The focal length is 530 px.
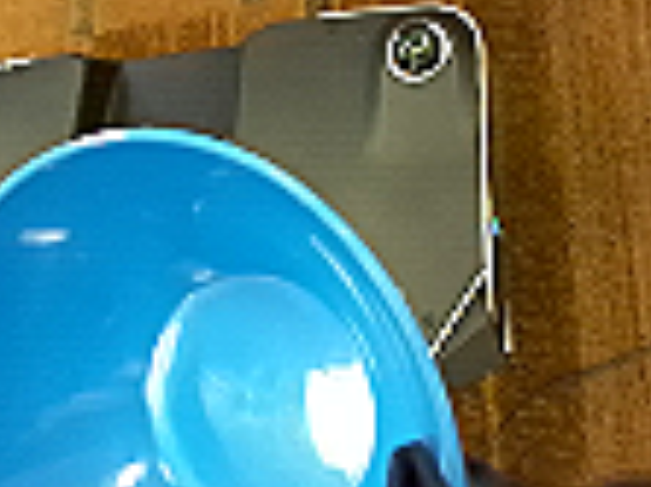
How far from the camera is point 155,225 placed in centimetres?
18.2

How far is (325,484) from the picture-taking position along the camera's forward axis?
0.572ft

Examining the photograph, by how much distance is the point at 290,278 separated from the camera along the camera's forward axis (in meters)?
0.182

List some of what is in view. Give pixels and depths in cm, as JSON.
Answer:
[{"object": "blue bowl", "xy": [167, 337], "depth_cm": 20.4}]

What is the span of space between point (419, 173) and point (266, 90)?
0.166 m

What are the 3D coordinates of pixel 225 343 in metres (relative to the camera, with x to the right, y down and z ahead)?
(-0.036, 0.036, 0.193)

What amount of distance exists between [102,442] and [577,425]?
60.1cm

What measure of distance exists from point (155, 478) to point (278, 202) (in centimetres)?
12.0

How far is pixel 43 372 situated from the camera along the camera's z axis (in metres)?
0.187

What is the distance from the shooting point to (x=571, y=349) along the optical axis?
2.101 ft

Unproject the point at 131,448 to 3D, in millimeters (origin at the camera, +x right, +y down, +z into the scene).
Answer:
(-71, 76, 201)

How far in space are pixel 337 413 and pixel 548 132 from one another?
606 mm

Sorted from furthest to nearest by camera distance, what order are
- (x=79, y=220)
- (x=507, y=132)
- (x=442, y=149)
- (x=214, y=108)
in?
(x=507, y=132) > (x=214, y=108) > (x=442, y=149) > (x=79, y=220)

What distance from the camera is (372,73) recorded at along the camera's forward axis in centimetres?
46.5

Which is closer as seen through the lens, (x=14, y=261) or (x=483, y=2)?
(x=14, y=261)

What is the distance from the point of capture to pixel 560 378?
0.641 m

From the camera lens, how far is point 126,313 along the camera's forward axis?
0.652 ft

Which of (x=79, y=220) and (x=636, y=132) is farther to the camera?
(x=636, y=132)
